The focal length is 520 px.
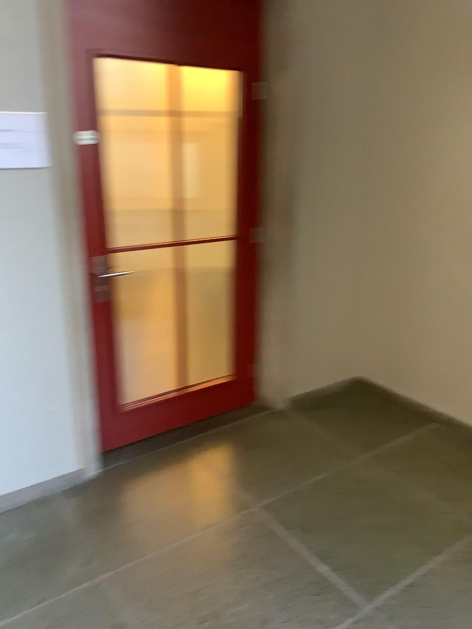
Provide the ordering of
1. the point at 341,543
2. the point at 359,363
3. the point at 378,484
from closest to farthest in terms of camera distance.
the point at 341,543
the point at 378,484
the point at 359,363

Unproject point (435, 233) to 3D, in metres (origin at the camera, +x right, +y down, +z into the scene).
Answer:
(1.12, -0.41, 2.92)

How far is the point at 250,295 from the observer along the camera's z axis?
10.3ft

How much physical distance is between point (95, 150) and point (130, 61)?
45 cm

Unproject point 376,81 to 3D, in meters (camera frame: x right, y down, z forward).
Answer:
(0.83, -1.33, 3.07)

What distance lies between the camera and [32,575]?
2.02 meters

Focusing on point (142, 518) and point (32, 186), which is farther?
point (142, 518)

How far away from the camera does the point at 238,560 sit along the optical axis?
6.90ft

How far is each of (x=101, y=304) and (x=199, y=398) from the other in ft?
2.94

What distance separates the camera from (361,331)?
3.50 metres

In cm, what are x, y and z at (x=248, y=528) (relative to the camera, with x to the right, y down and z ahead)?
(6, 97, 229)

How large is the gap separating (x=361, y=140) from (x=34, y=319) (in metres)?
2.17

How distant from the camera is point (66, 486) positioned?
8.33 ft

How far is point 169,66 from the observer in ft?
8.41

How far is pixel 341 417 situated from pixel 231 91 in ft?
6.61

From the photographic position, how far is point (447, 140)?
277 centimetres

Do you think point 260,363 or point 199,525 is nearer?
point 199,525

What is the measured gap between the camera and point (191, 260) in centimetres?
293

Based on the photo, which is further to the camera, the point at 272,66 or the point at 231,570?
the point at 272,66

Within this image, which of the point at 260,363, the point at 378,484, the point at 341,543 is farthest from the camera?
the point at 260,363

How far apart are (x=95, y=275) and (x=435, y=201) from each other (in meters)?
1.87

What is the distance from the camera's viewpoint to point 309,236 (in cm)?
323

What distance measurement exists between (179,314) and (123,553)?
4.19 feet
